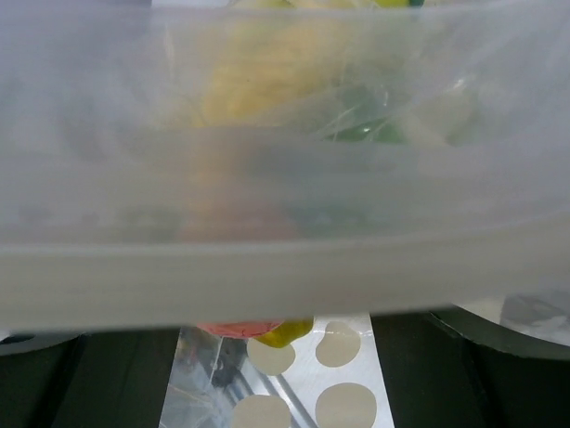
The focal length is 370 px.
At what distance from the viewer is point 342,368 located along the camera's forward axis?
0.232 m

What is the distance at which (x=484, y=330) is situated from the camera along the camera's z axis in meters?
0.080

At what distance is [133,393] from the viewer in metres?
0.093

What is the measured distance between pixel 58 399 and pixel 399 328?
8.9 cm

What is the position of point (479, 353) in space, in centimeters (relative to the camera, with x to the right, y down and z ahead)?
(3.6, 2.6, 6.6)

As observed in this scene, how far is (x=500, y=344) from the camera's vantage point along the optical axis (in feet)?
0.224

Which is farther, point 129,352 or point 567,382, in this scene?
point 129,352

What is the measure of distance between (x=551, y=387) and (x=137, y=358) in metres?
0.090

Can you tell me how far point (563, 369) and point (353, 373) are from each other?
19.6cm

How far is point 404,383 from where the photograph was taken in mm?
104

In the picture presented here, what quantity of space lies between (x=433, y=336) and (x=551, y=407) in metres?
0.033

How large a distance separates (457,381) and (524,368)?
0.023 metres

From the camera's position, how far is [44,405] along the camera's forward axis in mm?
59

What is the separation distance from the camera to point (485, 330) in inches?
3.15

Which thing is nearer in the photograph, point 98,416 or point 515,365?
point 515,365

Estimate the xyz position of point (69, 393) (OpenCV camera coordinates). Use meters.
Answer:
(-0.039, 0.033, 0.065)

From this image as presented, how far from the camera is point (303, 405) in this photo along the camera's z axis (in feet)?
0.854

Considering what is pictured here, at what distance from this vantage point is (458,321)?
0.087 m

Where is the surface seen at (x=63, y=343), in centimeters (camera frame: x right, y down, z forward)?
(-4.2, 2.4, 6.7)
